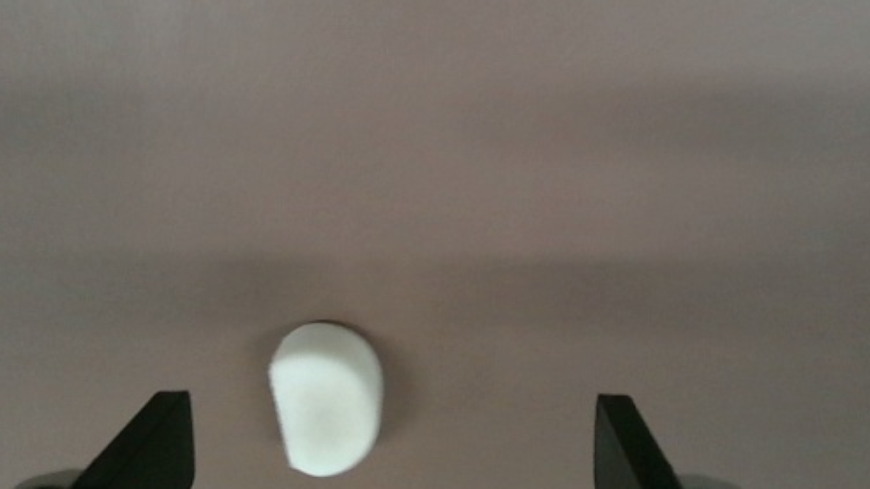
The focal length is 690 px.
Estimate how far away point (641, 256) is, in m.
0.315
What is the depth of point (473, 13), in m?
0.293
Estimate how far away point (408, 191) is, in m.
0.310
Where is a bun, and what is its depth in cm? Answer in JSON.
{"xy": [330, 399], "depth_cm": 30.0}
